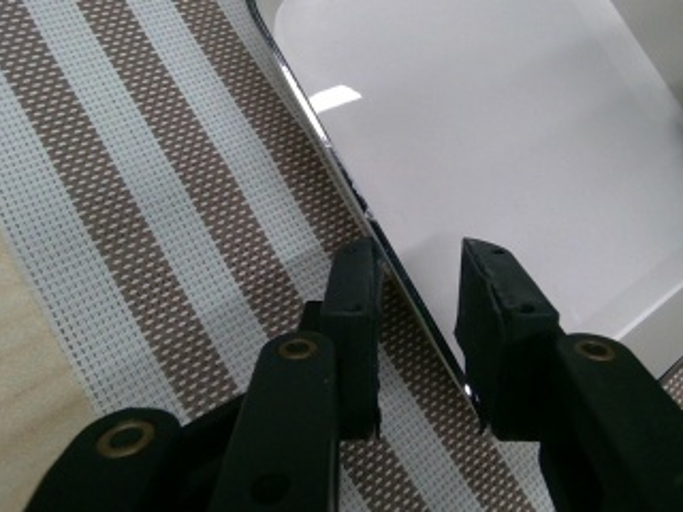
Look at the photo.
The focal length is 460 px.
Q: Estimate depth: the spot at pixel (188, 129).
A. 121 mm
B. 175 mm
C. 59 mm
D. 84 mm
A: A. 121 mm
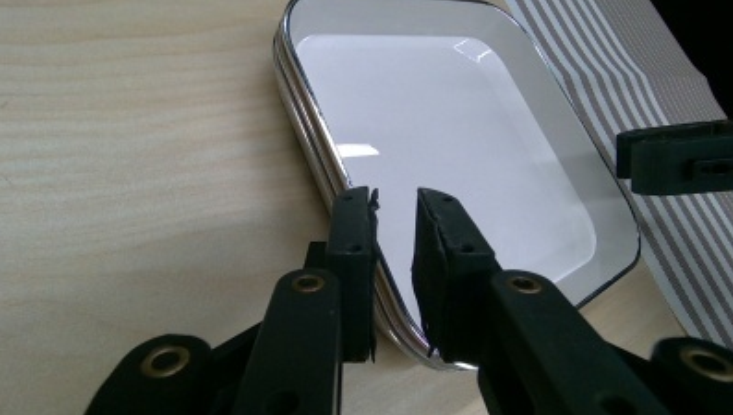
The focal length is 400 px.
Q: Estimate depth: the spot at pixel (492, 216).
A. 285 mm
B. 134 mm
C. 195 mm
A: C. 195 mm
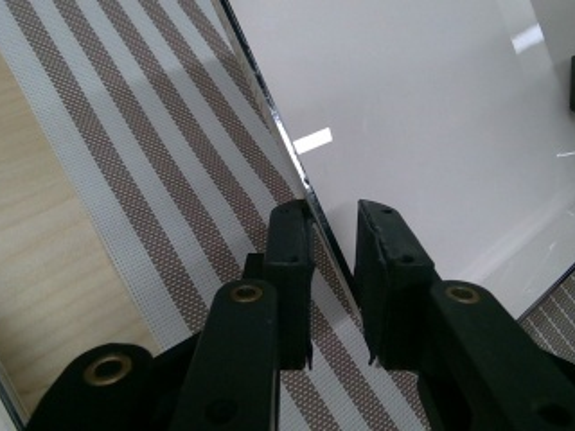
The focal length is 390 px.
Q: Estimate depth: the spot at pixel (168, 219).
A. 304 mm
B. 190 mm
A: B. 190 mm
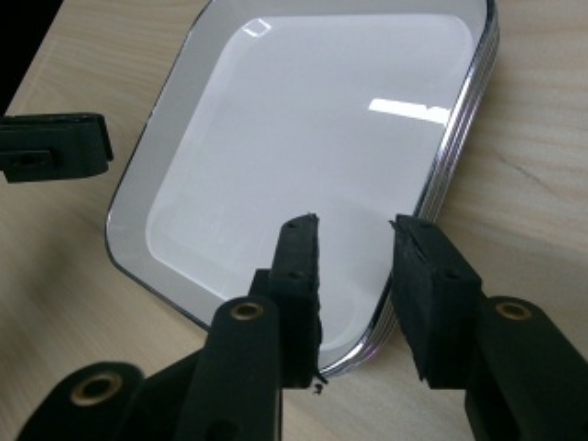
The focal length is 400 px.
Q: Estimate depth: the spot at pixel (460, 96).
A. 103 mm
B. 226 mm
A: A. 103 mm
